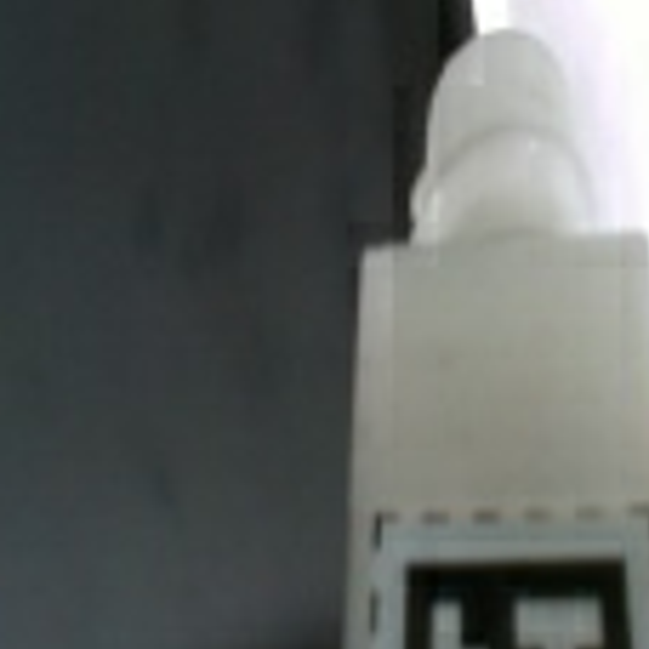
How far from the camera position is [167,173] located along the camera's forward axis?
0.720ft

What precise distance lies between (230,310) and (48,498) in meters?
0.055

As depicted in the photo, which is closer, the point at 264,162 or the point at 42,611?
the point at 264,162

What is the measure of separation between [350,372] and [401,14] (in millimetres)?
51

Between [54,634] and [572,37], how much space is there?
0.156m

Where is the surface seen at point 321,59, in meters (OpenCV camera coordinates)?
(-0.001, -0.035, 0.210)

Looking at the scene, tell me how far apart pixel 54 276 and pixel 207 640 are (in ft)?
0.210

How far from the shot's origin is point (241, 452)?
23.0 cm

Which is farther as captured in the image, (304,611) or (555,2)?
(304,611)

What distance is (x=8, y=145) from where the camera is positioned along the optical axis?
223 mm

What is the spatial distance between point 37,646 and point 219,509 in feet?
0.173

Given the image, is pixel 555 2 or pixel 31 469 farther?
pixel 31 469

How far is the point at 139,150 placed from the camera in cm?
21.9

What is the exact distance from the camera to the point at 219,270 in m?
0.222

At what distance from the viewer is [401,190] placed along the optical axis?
0.700 ft

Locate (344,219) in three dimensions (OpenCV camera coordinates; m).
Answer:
(0.005, -0.014, 0.216)

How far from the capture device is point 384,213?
0.215m

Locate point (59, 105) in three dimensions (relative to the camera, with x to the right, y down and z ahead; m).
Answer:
(-0.061, -0.029, 0.220)

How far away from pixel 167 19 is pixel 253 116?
2.3 centimetres

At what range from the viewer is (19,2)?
0.217 meters

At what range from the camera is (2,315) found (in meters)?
0.231
